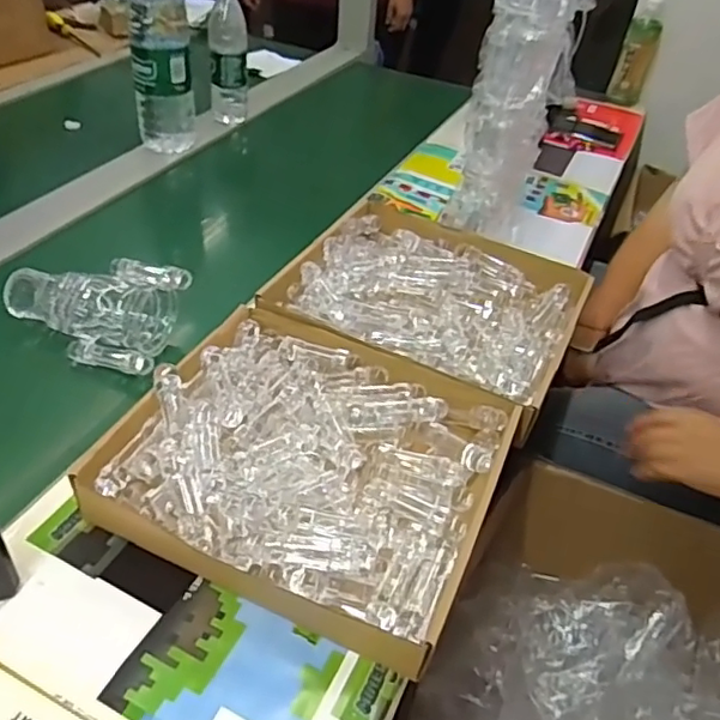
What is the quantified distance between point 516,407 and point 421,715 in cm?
42.1

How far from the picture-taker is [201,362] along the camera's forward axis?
24.67 inches

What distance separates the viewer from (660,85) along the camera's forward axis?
4.830ft

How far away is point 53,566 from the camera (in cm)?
51.3

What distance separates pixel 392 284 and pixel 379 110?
113.5 cm

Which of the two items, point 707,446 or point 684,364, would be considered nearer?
point 707,446

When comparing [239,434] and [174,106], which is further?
[174,106]

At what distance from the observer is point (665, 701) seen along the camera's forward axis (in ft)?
2.279

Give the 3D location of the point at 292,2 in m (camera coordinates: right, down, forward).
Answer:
(-0.203, -1.078, 2.023)

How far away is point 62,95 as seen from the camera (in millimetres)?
1341

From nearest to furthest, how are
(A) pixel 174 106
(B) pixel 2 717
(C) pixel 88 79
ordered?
(B) pixel 2 717, (A) pixel 174 106, (C) pixel 88 79

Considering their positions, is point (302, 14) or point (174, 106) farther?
point (302, 14)

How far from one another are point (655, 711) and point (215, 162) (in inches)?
39.91

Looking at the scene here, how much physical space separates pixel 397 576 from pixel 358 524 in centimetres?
5.5

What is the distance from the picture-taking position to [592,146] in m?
1.287

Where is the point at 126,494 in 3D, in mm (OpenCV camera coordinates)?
(-194, 112, 550)

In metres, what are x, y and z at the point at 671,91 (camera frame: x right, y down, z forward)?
(0.666, -0.574, 1.450)

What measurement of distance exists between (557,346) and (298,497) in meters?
0.341

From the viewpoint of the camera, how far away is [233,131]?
46.60 inches

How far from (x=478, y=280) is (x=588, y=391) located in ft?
0.744

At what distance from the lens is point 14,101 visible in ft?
4.115

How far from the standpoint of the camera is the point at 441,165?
116.3 cm

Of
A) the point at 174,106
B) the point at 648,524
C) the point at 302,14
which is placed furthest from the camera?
the point at 302,14
